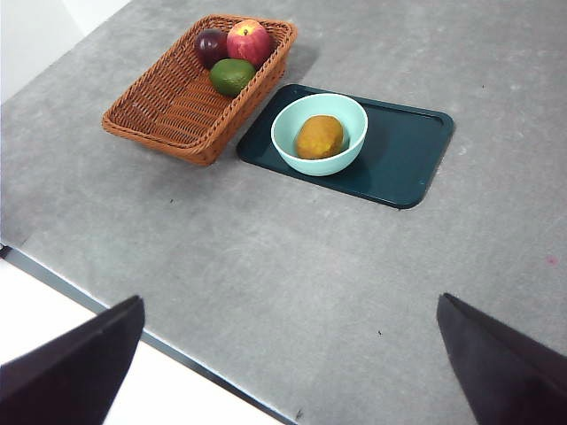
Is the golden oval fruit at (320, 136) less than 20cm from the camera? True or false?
False

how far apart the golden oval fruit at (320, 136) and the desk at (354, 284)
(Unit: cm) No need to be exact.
19cm

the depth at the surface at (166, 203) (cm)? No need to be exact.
54cm

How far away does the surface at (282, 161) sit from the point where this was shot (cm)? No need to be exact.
54cm

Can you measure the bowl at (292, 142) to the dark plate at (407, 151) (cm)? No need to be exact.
15cm

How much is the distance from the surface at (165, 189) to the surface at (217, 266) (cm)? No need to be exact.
16cm

